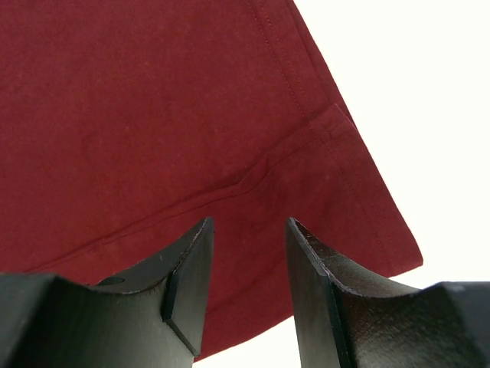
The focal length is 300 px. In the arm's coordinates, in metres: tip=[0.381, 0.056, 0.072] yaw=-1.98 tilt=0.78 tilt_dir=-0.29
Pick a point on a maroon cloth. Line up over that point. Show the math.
Maroon cloth: pixel (154, 115)
Where the gripper would land: (259, 206)
Offset right in the picture ≈ -0.073 m
Offset up in the picture ≈ 0.062 m
Picture right, in the arm's axes = (cos(yaw), sin(yaw)) = (cos(-1.98), sin(-1.98)) = (-0.398, -0.917)
Picture up, in the arm's axes = (-sin(yaw), cos(yaw)) = (0.917, -0.398)
Move = offset right × picture right + offset up × picture up = -0.073 × (-0.398, -0.917) + 0.062 × (0.917, -0.398) = (0.086, 0.042) m
New position = tip + move = (0.381, 0.056) + (0.086, 0.042) = (0.467, 0.098) m
Distance to move = √(0.086² + 0.042²) = 0.096 m
Already lined up (within 0.02 m)? 0.096 ≥ 0.02, so no
